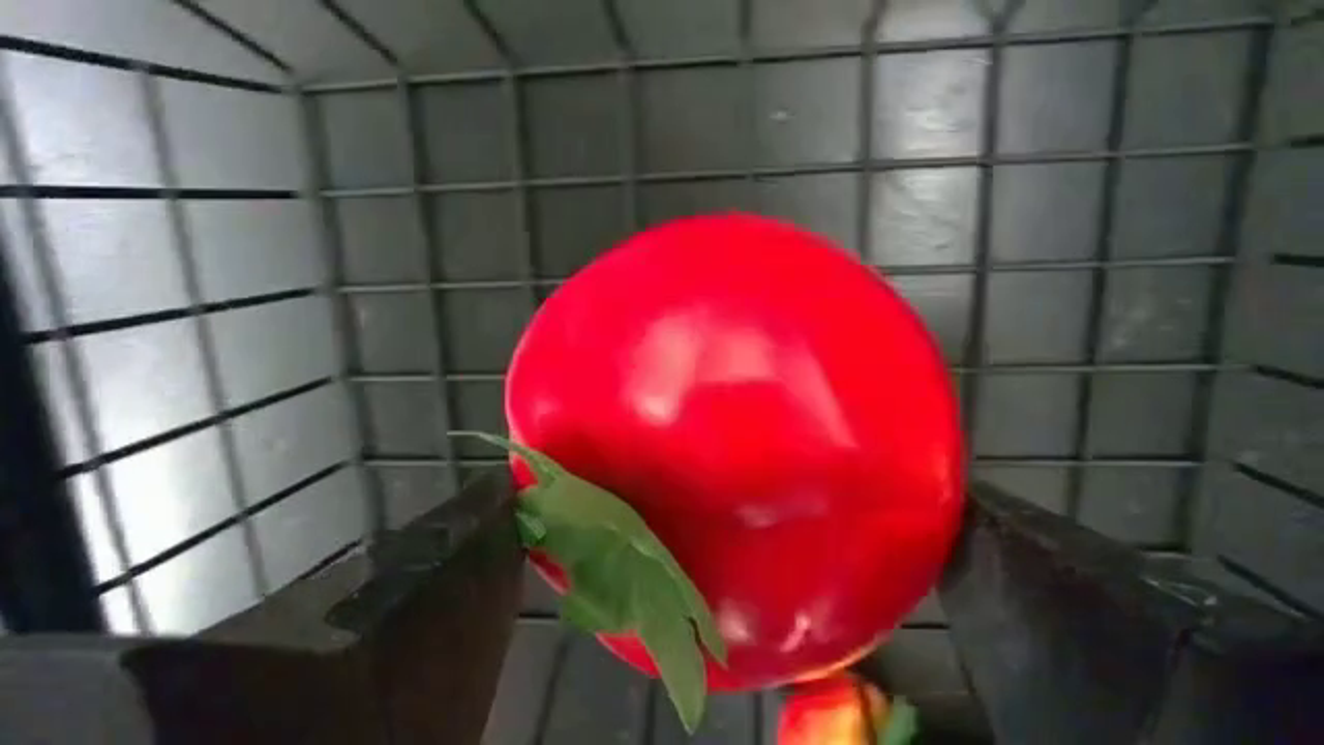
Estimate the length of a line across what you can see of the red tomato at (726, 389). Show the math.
Actual size ~ 6.1 cm
Edges: (614, 249), (905, 615)
Apparent size = sqrt((905 - 614)**2 + (615 - 249)**2) = 468 px
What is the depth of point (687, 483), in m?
0.079
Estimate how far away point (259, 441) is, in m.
0.194
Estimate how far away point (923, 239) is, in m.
0.158
